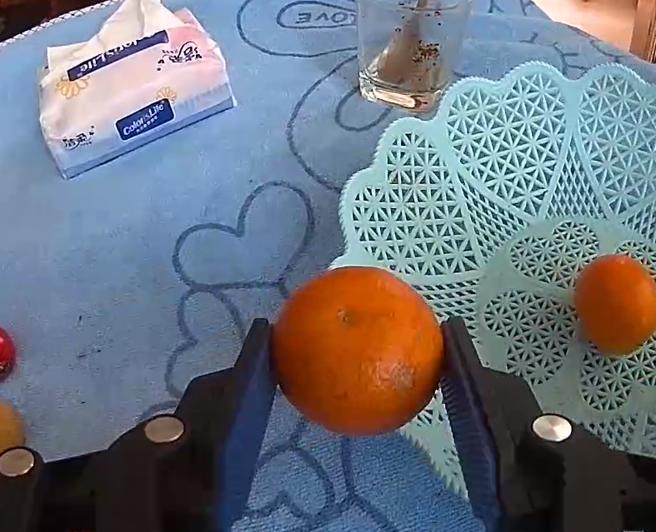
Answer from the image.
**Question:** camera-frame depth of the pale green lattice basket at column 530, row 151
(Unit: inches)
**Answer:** 9.2

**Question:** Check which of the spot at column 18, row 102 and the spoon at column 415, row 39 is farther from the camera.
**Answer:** spot at column 18, row 102

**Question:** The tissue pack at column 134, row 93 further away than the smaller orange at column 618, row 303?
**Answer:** Yes.

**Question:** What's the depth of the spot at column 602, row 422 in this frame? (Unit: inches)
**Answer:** 6.9

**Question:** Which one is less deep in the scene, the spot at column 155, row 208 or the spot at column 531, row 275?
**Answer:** spot at column 531, row 275

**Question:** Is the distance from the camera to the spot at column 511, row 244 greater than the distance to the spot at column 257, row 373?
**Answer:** Yes.

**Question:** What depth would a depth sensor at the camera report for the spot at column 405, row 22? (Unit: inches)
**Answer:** 10.4

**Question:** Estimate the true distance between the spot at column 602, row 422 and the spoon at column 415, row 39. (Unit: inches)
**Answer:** 8.8

